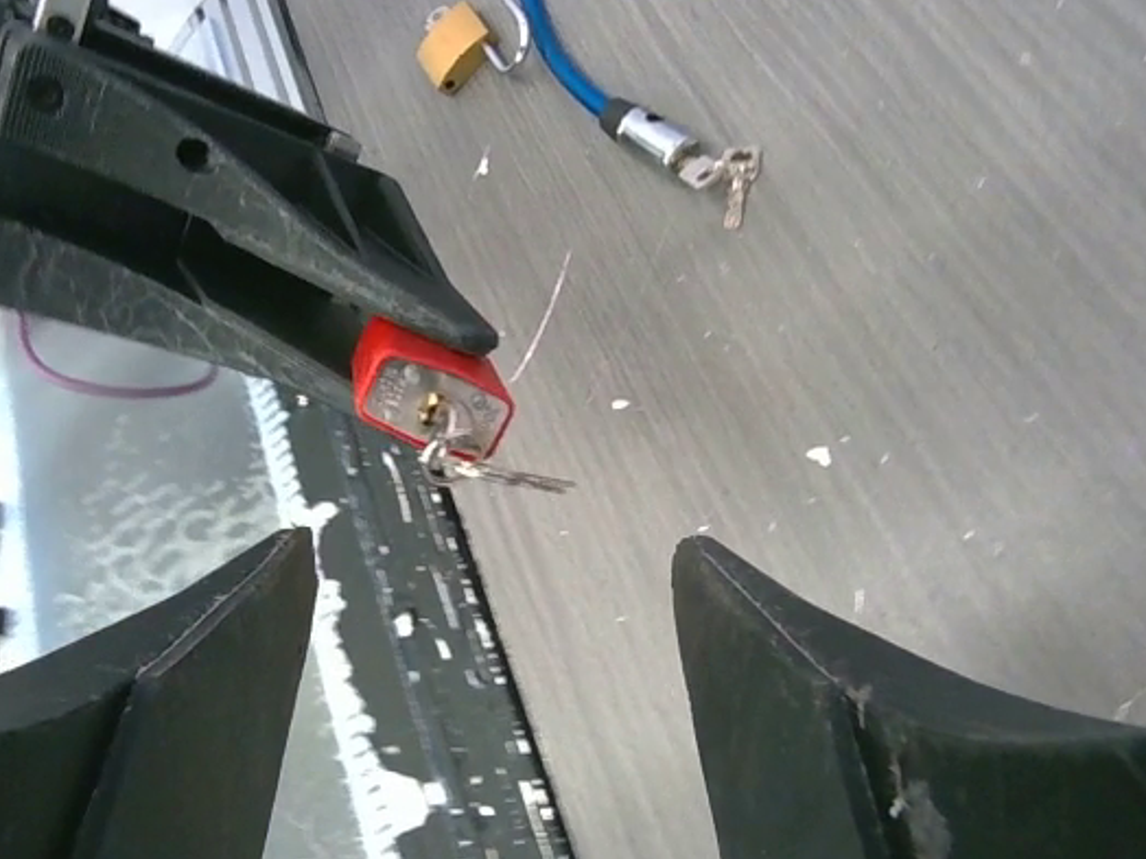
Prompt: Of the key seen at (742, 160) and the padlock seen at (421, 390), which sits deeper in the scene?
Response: the key

